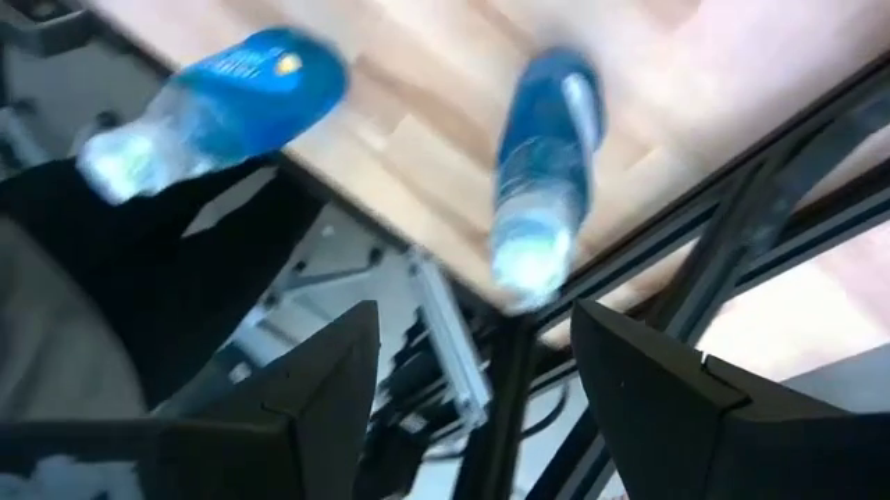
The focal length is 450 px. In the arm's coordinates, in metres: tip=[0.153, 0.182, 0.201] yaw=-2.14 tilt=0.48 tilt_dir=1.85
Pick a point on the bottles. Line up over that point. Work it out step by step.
Bottles: pixel (536, 209)
Going straight down, the gripper lands at: (544, 158)
Offset right in the picture ≈ 0.002 m
Offset up in the picture ≈ -0.006 m
Picture right, in the arm's axes = (cos(yaw), sin(yaw)) = (cos(-2.14), sin(-2.14)) = (-0.539, -0.842)
Picture up, in the arm's axes = (-sin(yaw), cos(yaw)) = (0.842, -0.539)
Move = offset right × picture right + offset up × picture up = 0.002 × (-0.539, -0.842) + (-0.006) × (0.842, -0.539) = (-0.006, 0.002) m
Target = tip + move = (0.153, 0.182) + (-0.006, 0.002) = (0.147, 0.184) m
Length of the move = √((-0.006)² + 0.002²) = 0.006 m
Lined up to begin with (within 0.02 m)? 0.006 < 0.02, so yes
